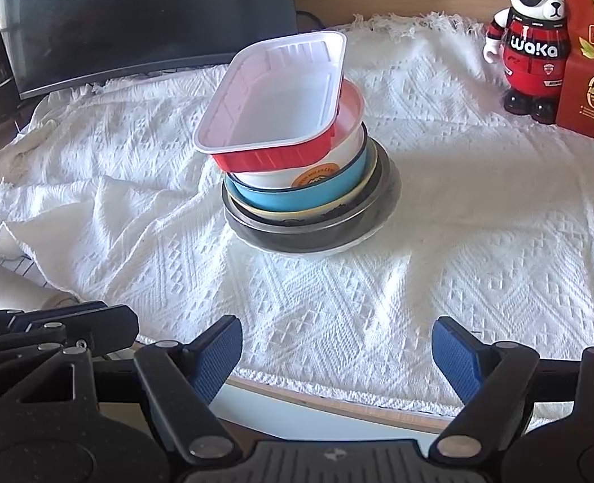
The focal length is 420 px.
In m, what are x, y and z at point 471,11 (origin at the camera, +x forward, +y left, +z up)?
(0.544, -0.265, 0.358)

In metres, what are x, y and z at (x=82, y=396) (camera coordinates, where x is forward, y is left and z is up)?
(0.069, 0.041, -0.030)

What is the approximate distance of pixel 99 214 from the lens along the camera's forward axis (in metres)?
0.517

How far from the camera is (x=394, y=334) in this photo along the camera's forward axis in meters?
0.339

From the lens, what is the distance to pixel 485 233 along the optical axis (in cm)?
39.7

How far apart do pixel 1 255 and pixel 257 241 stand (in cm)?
40.0

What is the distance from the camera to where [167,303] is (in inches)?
16.22

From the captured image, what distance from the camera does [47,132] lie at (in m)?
0.705

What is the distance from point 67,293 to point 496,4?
70.3 cm

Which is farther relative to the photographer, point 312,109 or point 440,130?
point 440,130

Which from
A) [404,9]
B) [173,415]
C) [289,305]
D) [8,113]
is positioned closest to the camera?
[173,415]

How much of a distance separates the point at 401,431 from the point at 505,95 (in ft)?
1.689

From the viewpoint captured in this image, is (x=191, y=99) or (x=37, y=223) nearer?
(x=37, y=223)

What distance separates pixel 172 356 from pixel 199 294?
315mm

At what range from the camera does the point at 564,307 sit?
0.321m

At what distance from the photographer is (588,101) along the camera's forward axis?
441 millimetres

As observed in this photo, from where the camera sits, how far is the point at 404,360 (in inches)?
12.70

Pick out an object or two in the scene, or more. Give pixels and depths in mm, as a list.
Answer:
- red rectangular tray (277,109): 379 mm
- white tablecloth (528,238): 380 mm
